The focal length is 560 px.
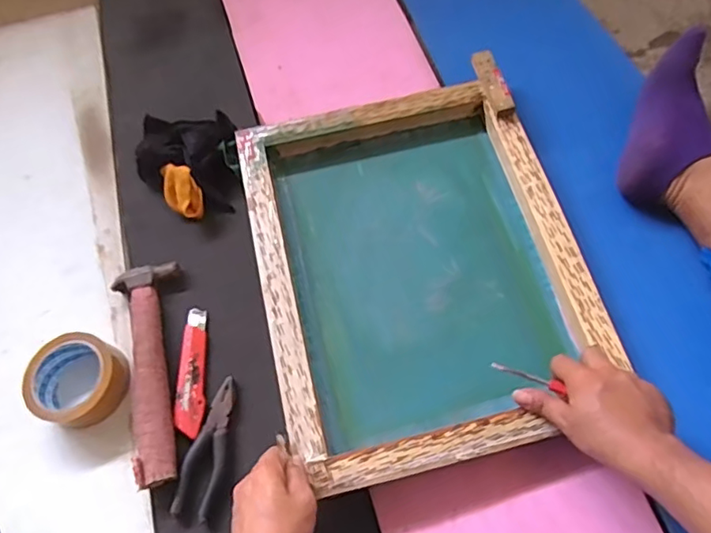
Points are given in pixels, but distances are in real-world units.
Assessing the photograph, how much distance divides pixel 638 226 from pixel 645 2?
41.0 cm

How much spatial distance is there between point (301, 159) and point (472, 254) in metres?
0.265

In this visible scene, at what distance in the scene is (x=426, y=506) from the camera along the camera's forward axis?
594 millimetres

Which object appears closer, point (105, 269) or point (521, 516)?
point (521, 516)

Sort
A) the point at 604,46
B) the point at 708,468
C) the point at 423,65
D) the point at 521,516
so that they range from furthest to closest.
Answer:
the point at 423,65 → the point at 604,46 → the point at 521,516 → the point at 708,468

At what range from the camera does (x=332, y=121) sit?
75.1 centimetres

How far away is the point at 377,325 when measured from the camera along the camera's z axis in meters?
0.669

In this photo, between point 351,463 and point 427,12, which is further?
point 427,12

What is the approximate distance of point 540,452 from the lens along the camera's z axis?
1.937 feet

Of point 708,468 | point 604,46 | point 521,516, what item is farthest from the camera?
point 604,46

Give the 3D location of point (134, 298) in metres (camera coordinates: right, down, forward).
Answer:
(-0.269, 0.039, 0.699)

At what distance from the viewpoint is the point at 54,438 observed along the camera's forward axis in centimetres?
66.3

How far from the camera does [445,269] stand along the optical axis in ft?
2.257

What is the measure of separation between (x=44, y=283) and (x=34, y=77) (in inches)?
13.52

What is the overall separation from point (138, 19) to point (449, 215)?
1.939 ft

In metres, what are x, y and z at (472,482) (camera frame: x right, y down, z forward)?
(0.125, 0.227, 0.595)

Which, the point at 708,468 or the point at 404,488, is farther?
the point at 404,488

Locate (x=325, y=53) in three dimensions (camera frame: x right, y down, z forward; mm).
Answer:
(-45, -328, 850)

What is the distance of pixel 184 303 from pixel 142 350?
7.3 centimetres

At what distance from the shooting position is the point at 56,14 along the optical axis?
2.970 feet

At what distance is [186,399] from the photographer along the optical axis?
654 millimetres

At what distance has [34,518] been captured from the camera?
634mm

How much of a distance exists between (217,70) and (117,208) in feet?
0.846
